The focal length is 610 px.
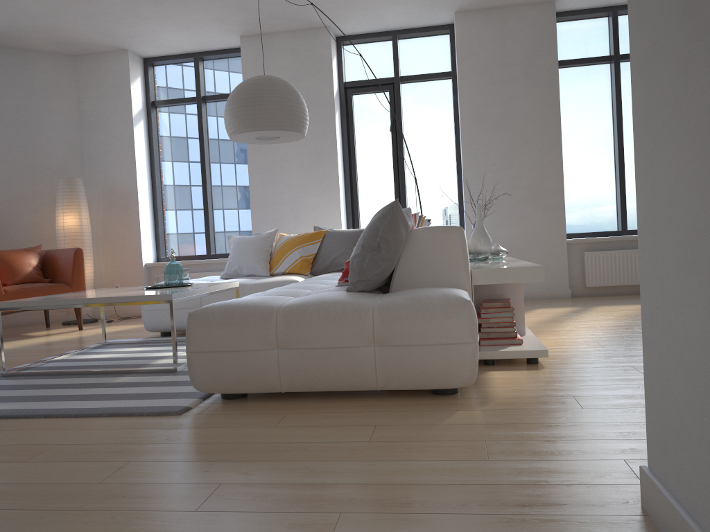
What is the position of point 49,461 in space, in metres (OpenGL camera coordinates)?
(-1.00, -0.64, -2.02)

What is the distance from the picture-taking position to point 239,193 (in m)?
7.22

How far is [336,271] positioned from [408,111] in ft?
7.99

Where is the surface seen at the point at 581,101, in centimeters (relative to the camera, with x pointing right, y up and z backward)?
(243, 177, -660)

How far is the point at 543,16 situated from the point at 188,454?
227 inches

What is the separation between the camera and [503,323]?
10.8 ft

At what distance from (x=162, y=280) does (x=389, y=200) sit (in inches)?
135

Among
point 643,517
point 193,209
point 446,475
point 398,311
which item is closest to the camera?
point 643,517

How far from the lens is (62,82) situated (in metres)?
6.89

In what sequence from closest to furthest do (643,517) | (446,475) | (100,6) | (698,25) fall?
(698,25), (643,517), (446,475), (100,6)

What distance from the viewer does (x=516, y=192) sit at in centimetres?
629

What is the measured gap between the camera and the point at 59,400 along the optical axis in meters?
2.86

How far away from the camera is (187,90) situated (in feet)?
23.8

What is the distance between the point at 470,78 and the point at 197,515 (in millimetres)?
5646

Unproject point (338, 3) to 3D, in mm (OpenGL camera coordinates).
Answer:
(-163, 2530, -5913)

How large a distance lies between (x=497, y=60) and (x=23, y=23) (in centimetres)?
469

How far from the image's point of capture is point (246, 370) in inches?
103

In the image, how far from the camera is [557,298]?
6.25 metres

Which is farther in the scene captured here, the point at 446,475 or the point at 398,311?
the point at 398,311

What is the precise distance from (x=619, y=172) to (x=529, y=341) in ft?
12.7

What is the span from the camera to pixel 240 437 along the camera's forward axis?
2.16 m

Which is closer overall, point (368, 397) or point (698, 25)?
point (698, 25)
